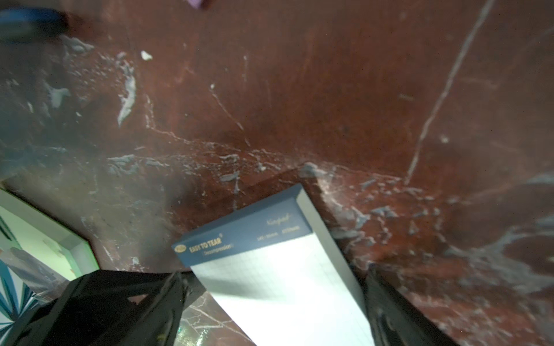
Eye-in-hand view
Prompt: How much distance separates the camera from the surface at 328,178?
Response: Somewhere near 81 millimetres.

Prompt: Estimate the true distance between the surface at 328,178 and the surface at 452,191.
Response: Best guess: 41 millimetres.

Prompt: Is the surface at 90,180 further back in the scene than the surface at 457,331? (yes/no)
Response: yes

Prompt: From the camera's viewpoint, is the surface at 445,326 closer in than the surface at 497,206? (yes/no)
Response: no

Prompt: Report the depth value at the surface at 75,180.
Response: Roughly 160 millimetres.

